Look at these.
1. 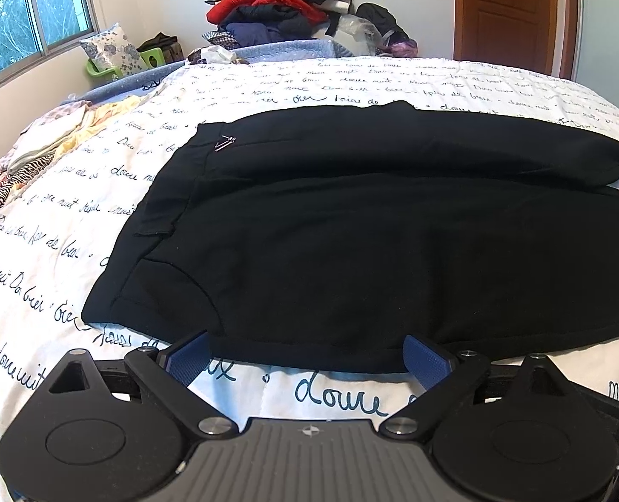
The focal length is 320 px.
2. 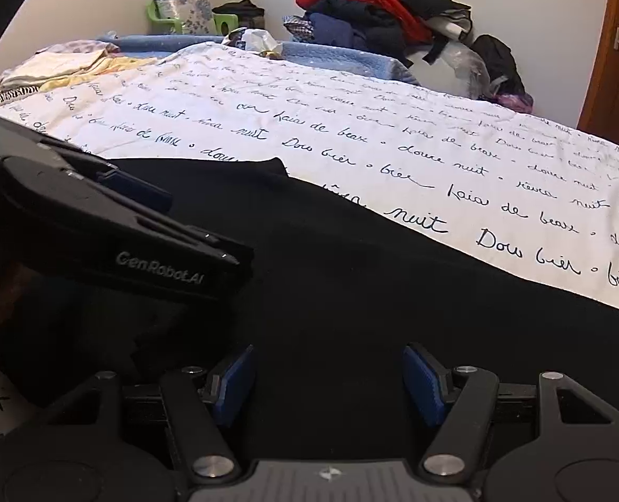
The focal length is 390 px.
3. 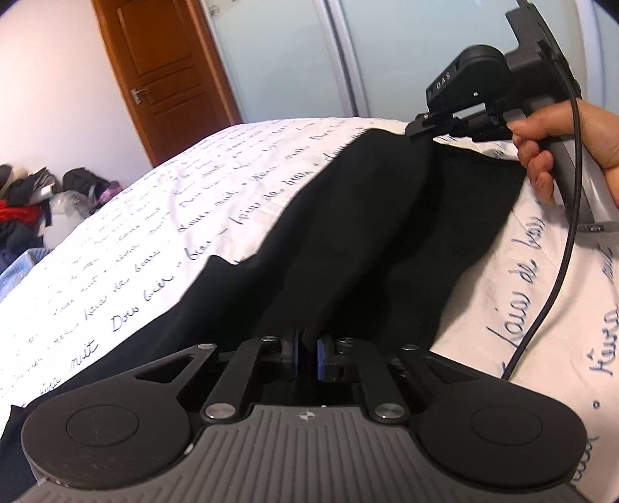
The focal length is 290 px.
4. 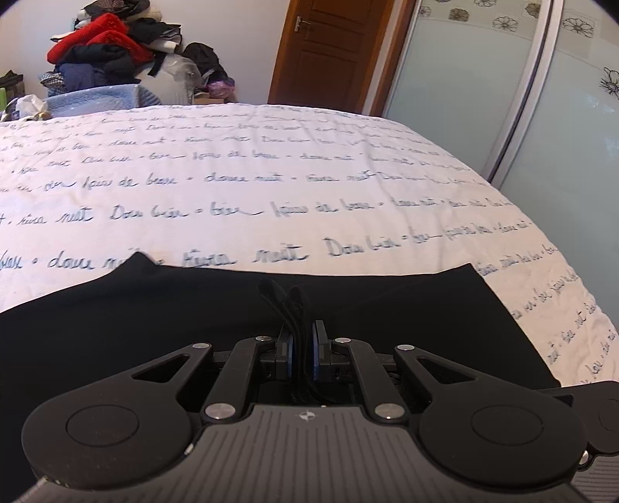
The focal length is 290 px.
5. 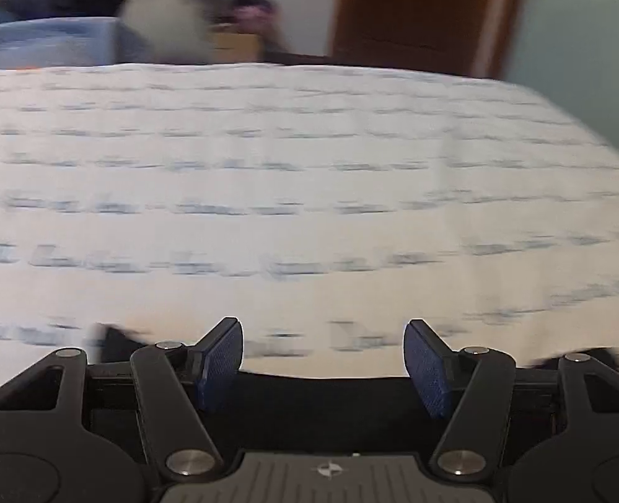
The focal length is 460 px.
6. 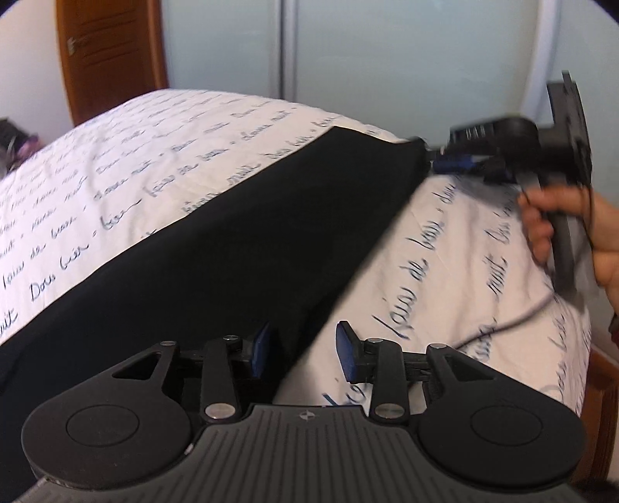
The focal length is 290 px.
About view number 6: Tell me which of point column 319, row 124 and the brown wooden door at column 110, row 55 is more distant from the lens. The brown wooden door at column 110, row 55
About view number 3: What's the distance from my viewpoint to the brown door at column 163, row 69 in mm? 1827 mm
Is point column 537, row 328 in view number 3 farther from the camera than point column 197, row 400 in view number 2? Yes
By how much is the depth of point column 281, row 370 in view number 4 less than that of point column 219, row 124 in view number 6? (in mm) 271 mm
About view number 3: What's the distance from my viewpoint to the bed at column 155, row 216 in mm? 384 mm
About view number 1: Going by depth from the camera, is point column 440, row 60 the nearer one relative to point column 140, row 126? No
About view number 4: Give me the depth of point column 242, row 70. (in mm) 1950 mm
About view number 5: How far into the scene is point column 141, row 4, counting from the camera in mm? 1642 mm
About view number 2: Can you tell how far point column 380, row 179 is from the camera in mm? 361 mm
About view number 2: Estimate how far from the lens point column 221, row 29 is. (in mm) 2344 mm
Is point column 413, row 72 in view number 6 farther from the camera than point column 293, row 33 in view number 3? No
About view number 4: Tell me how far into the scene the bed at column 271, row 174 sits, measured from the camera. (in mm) 350 mm
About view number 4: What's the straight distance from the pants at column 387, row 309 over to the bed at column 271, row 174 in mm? 229 mm
